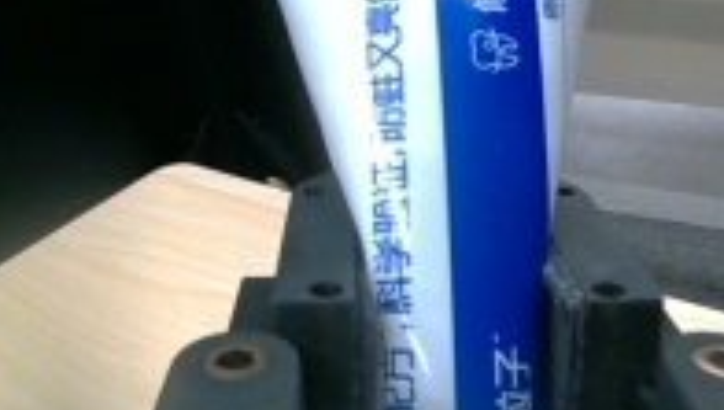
Would point [1, 101] be more than 100 inches from the camera in this shot?
A) Yes
B) No
B) No

Would point [674, 245] be more than 30 inches from the camera in this shot?
A) No
B) Yes
B) Yes

Would point [692, 267] be more than 100 inches from the camera in this shot?
A) Yes
B) No
B) No

Would point [371, 46] be more than 2.6 inches from the camera in this shot?
A) No
B) Yes
B) Yes

